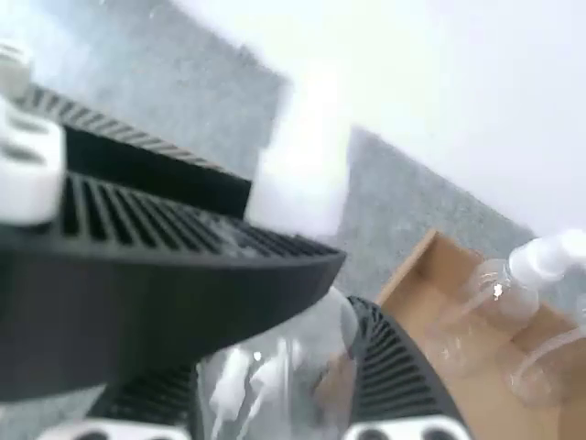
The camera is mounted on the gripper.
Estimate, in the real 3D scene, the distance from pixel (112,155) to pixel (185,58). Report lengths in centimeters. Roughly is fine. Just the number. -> 48
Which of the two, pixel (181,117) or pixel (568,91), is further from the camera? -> pixel (181,117)
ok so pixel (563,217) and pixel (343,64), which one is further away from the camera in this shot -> pixel (343,64)
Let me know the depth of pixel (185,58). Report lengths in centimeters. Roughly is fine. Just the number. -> 52
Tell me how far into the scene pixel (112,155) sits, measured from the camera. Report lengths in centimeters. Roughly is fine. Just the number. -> 9
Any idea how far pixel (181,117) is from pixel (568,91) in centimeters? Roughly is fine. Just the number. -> 37
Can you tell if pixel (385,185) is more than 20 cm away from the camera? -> Yes.
